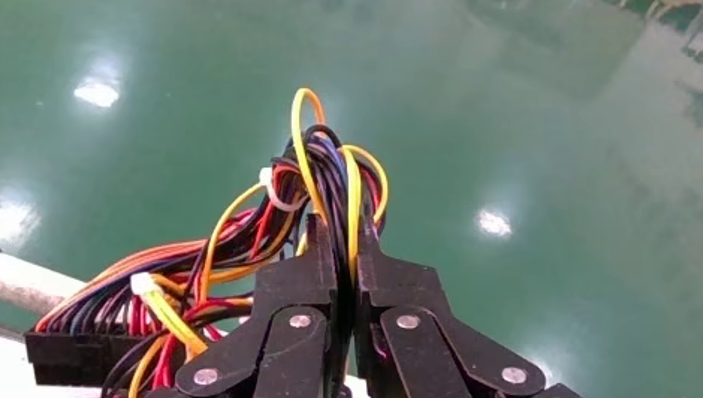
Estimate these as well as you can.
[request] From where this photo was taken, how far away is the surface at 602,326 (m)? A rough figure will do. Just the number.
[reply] 2.2
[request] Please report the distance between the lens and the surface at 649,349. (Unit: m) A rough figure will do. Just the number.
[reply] 2.2
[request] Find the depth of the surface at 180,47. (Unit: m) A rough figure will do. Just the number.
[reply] 2.5
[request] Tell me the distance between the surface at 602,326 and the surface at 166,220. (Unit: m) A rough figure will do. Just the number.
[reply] 1.4
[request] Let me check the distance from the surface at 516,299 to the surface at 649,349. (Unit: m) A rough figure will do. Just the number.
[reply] 0.5
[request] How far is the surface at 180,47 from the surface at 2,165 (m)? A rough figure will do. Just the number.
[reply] 1.0
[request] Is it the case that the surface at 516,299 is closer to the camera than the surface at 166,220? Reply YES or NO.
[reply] NO
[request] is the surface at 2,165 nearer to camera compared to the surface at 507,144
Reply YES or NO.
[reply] YES
